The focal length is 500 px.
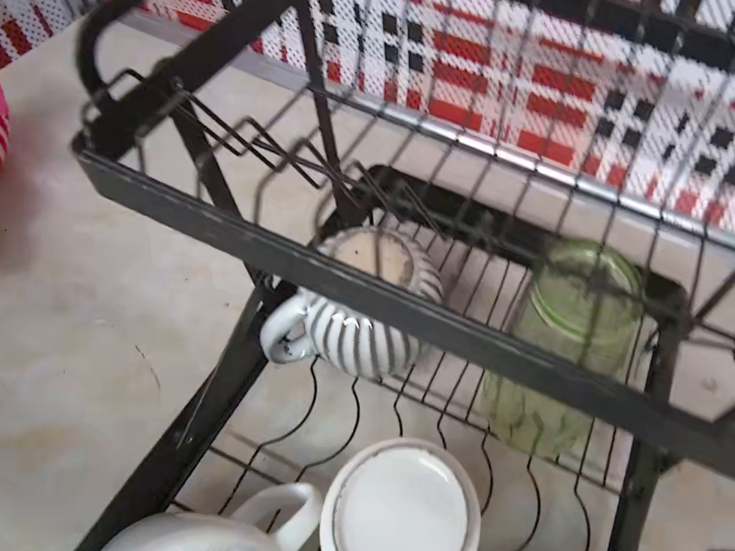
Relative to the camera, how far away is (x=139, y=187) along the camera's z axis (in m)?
0.190

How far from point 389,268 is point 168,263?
24.0cm

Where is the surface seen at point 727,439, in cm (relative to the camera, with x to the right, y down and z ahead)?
(10.2, 4.3, 12.5)

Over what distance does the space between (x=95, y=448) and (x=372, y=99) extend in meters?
0.457

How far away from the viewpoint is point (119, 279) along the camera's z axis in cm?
48.3

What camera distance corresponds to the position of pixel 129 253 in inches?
19.67

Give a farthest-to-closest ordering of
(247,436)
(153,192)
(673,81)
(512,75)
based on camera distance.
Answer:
1. (512,75)
2. (673,81)
3. (247,436)
4. (153,192)

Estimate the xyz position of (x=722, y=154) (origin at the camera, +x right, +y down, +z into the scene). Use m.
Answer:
(0.355, -0.114, 0.459)

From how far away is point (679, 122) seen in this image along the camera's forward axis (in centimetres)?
46.5

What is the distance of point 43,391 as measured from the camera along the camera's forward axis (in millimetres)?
428

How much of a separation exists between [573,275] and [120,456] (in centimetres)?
34.1

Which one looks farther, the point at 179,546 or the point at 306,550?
the point at 306,550

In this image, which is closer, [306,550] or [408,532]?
[408,532]

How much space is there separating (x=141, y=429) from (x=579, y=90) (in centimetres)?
49.2

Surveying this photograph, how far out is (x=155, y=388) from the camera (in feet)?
1.385

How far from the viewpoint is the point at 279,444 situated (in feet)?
1.224

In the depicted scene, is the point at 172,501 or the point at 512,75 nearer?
the point at 172,501

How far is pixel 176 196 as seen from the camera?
0.186 metres

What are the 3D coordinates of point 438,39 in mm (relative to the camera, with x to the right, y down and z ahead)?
(82, -236, 555)

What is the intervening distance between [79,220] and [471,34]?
0.417m

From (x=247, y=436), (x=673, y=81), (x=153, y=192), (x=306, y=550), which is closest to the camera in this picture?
(x=153, y=192)

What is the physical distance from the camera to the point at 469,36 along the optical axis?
1.752 feet

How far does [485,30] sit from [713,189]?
286 mm
